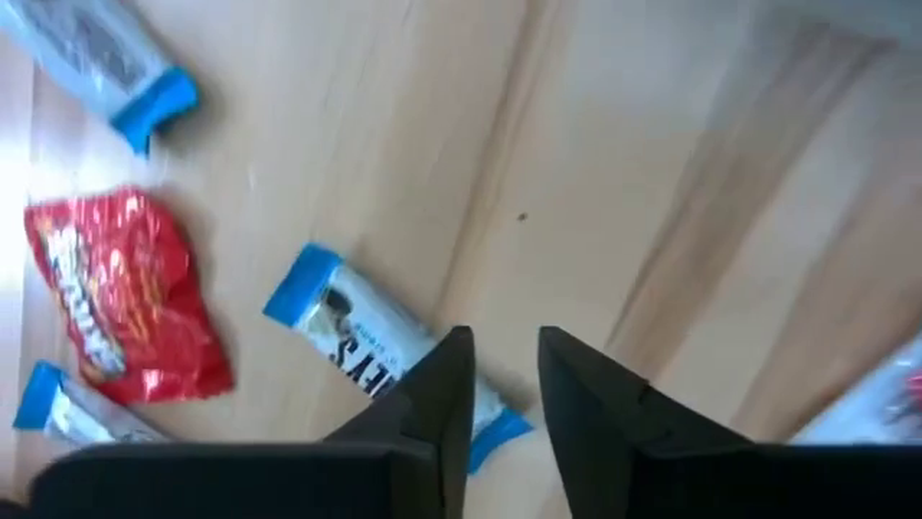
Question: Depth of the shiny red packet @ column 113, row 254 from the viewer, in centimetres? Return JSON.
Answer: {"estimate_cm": 16.3}

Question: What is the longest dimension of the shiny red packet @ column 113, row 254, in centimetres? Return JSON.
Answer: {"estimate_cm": 8.0}

